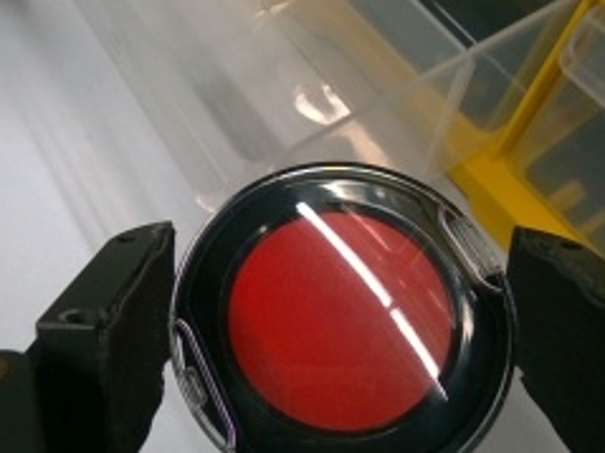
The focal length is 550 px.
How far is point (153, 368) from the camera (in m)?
0.081
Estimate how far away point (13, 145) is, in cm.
25.5
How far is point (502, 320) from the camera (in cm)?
8.5
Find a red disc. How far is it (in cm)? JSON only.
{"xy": [340, 302], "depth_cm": 8.7}
